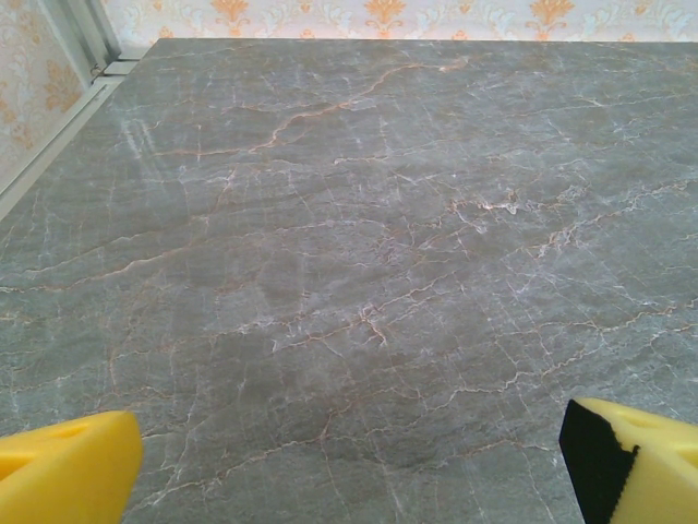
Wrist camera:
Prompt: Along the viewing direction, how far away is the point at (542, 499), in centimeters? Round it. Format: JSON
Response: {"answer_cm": 15}

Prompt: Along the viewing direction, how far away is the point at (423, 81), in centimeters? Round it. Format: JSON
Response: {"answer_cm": 34}

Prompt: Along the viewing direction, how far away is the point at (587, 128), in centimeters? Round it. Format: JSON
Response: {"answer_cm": 29}

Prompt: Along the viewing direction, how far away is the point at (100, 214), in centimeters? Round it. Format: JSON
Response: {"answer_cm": 25}

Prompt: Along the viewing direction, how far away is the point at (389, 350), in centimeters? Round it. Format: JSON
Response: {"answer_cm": 19}

